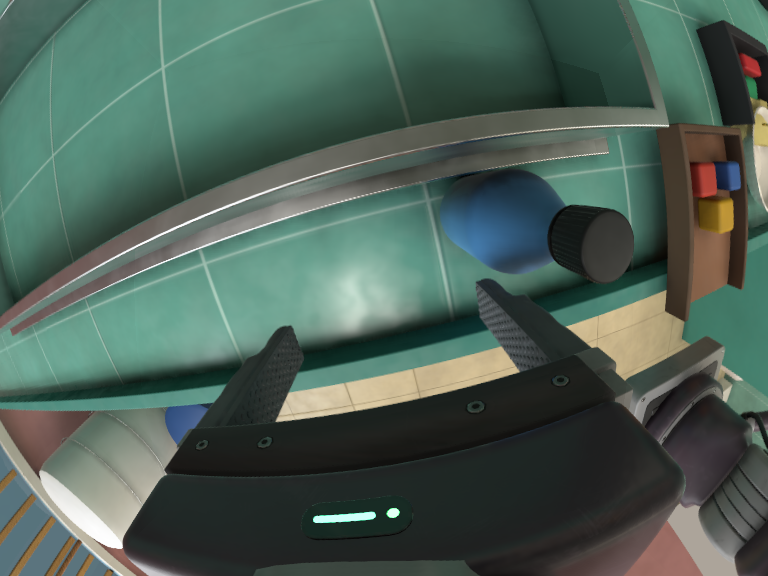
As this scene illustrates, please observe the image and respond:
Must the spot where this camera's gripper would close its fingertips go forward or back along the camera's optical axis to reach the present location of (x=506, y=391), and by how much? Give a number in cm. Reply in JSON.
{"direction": "back", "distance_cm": 11.9}

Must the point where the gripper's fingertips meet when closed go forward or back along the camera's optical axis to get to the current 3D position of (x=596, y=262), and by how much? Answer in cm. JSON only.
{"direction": "back", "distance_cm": 8.9}

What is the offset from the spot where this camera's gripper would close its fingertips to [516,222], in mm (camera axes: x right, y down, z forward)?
(63, -52, -43)

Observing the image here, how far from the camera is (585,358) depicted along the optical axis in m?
0.079

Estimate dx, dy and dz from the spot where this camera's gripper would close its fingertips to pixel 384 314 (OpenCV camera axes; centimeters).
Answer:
(-0.1, 0.4, 10.8)

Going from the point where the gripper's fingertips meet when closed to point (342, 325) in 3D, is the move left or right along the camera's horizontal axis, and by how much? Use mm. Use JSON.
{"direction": "left", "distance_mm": 40}

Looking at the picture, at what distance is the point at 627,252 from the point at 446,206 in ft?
0.510

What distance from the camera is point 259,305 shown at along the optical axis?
0.950 feet

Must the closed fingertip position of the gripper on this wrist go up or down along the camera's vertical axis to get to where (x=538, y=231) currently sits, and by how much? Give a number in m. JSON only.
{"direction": "up", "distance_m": 0.046}

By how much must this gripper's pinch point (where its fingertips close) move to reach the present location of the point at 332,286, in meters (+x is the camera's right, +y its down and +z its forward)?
(-0.048, -0.021, 0.100)

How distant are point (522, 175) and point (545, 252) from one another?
5.3 cm

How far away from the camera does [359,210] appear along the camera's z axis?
26.5 cm

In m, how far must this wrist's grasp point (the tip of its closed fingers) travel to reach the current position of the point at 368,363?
0.096

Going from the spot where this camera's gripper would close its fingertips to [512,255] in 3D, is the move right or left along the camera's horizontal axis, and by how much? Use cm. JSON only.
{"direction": "right", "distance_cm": 6.5}

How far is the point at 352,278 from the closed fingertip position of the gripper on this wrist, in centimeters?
10.6

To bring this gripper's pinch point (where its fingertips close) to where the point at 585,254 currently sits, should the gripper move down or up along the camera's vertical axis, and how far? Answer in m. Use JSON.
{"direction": "up", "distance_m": 0.032}

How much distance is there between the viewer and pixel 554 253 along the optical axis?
11.5 centimetres

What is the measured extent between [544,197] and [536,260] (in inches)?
1.24

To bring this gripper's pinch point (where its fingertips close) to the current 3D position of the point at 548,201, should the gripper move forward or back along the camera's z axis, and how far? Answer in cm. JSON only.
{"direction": "back", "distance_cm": 5.2}

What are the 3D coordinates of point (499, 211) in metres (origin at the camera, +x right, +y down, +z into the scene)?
(0.059, -0.039, 0.153)
